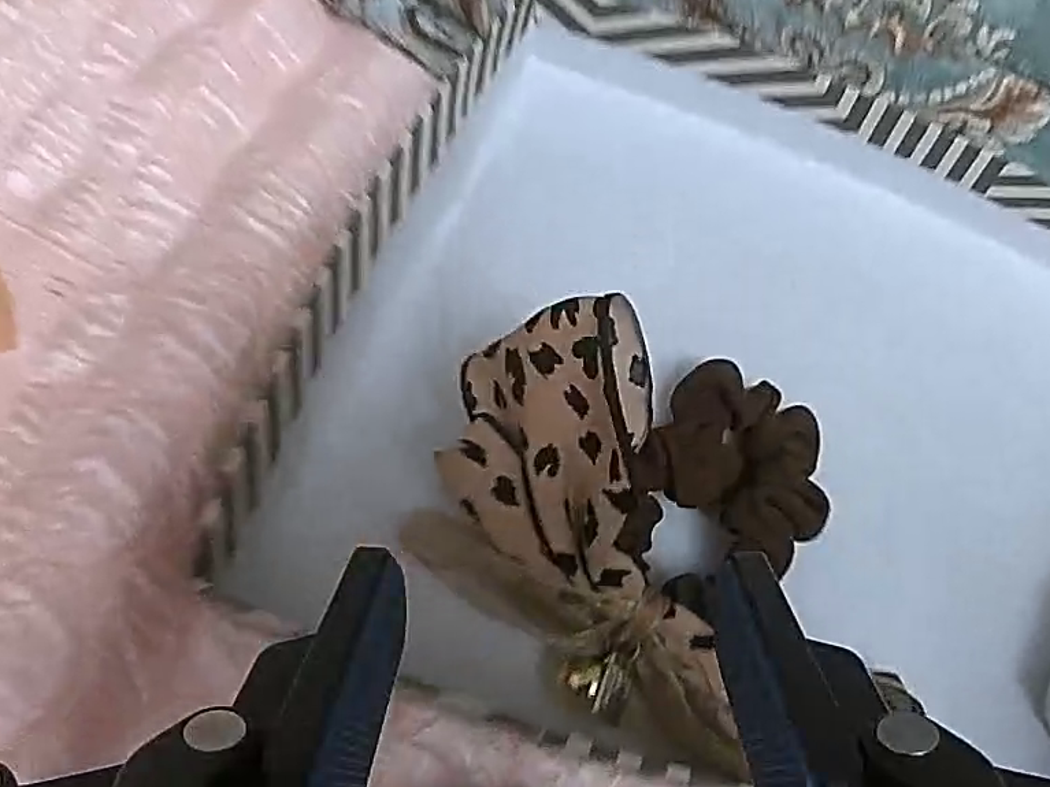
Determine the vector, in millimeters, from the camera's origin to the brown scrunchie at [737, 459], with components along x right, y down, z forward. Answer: (46, 21, 210)
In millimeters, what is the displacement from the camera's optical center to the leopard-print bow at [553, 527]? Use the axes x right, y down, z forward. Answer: (0, 32, 178)
